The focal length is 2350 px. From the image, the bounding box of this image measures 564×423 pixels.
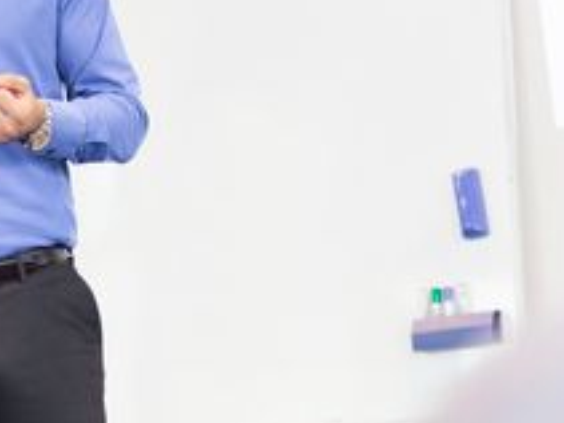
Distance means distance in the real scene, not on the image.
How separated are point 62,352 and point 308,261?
4.48ft

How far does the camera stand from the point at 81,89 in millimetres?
3993

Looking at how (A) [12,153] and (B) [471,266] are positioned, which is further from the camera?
(B) [471,266]

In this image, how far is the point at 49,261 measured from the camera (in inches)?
150

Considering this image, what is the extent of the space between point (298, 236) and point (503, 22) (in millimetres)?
661

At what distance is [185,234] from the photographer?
521cm

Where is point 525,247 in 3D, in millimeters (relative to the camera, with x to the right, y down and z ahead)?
(496, 73, 4859)

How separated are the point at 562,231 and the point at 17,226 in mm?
1450

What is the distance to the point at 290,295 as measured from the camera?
5.08 meters

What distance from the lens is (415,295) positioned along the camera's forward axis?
4.91 meters

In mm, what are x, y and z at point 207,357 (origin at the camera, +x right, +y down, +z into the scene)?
(-165, 320, 5169)

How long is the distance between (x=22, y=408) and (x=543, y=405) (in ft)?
9.10

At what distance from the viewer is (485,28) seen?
4.82m

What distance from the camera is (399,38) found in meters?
4.91

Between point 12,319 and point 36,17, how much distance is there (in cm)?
54

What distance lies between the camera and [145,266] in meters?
5.27

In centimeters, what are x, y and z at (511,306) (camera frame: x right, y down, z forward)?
(46, 19, 481)

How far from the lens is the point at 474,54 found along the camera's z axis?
4.82m

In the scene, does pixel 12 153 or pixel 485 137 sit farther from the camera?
pixel 485 137

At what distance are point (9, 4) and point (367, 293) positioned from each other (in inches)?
52.2
